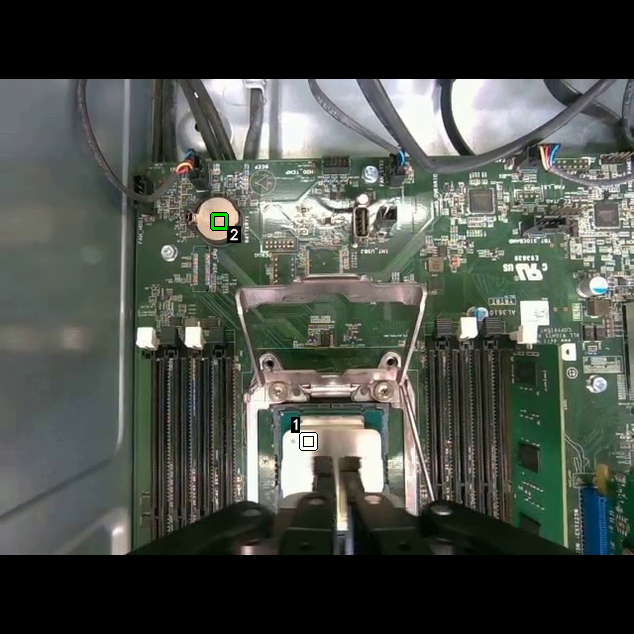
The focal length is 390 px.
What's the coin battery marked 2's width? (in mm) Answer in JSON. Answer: {"answer_mm": 23}
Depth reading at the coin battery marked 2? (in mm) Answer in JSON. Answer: {"answer_mm": 178}
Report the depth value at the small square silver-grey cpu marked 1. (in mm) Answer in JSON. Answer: {"answer_mm": 169}
